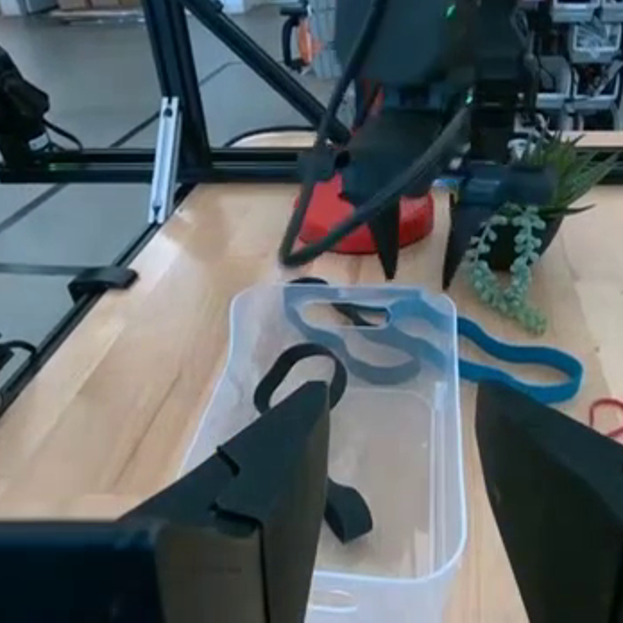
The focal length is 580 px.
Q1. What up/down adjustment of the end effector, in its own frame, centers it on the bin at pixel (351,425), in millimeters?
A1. The TCP, moving up or down in the tool frame to center on the bin at pixel (351,425), needs to go 150 millimeters down.

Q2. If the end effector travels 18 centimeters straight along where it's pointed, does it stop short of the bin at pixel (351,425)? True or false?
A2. true

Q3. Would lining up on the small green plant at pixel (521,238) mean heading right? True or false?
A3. true

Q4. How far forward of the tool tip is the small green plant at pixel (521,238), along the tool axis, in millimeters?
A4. Around 359 millimeters forward.

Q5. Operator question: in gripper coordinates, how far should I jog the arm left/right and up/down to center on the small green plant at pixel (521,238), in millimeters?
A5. The gripper should go 131 millimeters right and 58 millimeters down.

